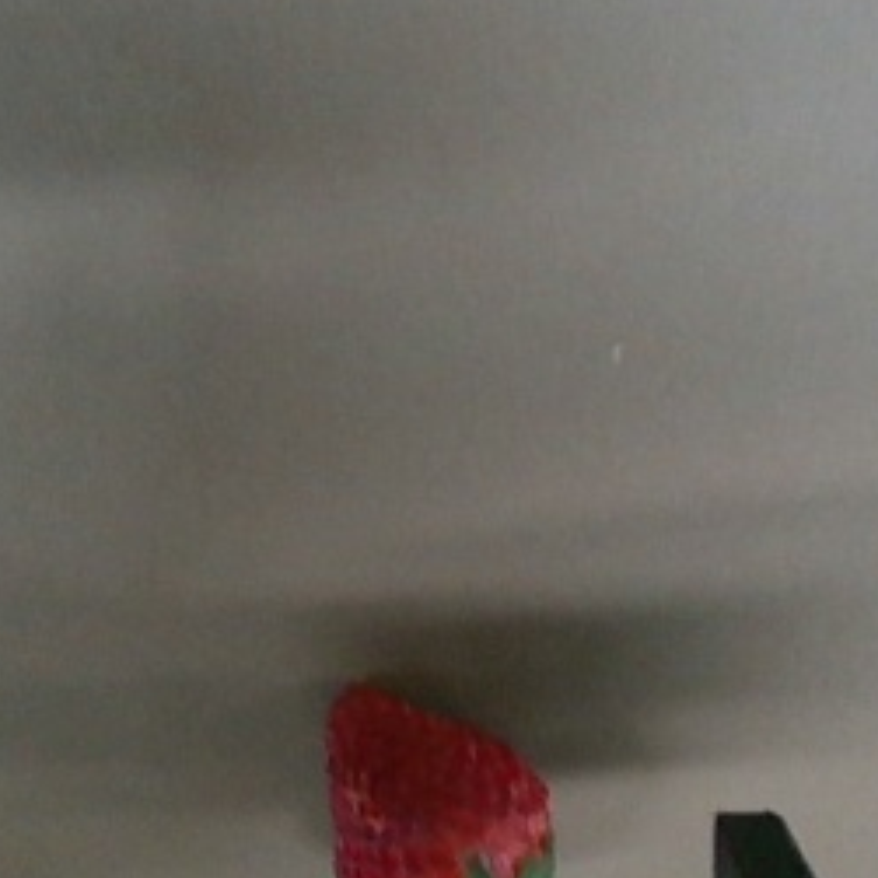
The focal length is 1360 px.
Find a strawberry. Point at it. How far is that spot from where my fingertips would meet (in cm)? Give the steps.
Where the fingertips would meet: at (343, 851), depth ≈ 16.4 cm
Strawberry: at (442, 823), depth ≈ 17.3 cm
Ahead = object depth - fingertip depth = 17.3 - 16.4 = 0.9 cm
Right of the fingertips ≈ 1.2 cm
Down from the fingertips ≈ 0.0 cm
Straight-line distance = sqrt(ahead^2 + right^2 + down^2) = sqrt(0.9^2 + 1.2^2 + 0.0^2) = 1.5 cm
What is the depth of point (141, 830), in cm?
20.0
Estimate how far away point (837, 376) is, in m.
0.17
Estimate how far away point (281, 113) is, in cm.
16.1
